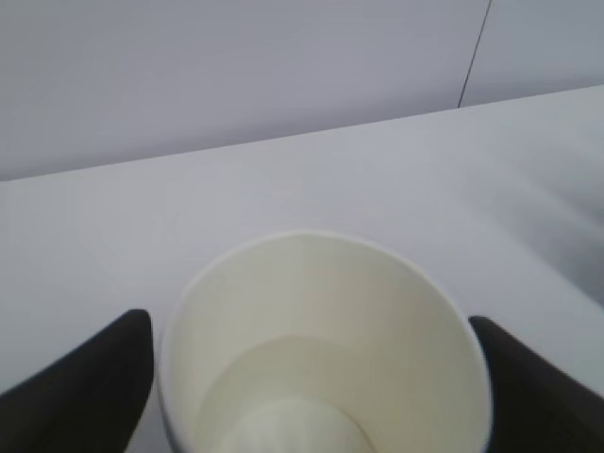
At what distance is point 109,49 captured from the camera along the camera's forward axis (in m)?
0.278

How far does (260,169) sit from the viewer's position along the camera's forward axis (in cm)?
31.6

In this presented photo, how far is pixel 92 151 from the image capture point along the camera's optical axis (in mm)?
306

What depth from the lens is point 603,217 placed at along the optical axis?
0.306m

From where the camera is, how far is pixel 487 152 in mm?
366

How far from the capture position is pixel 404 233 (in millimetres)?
272

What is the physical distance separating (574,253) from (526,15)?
0.257 m

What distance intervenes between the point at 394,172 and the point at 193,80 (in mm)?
151

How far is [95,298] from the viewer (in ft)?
0.698

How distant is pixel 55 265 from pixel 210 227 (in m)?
0.078

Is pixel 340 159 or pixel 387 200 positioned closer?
pixel 387 200

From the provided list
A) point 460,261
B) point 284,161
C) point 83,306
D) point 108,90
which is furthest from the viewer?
point 284,161

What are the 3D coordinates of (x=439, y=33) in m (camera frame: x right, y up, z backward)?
(0.115, 0.148, -0.391)

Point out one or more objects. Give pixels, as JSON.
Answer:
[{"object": "cream-white cup", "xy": [326, 349]}]

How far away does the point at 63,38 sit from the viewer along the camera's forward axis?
0.263 metres

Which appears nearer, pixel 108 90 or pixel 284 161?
pixel 108 90

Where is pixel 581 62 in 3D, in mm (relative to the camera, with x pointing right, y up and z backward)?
(301, 160, -504)

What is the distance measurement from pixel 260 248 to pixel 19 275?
15.3cm
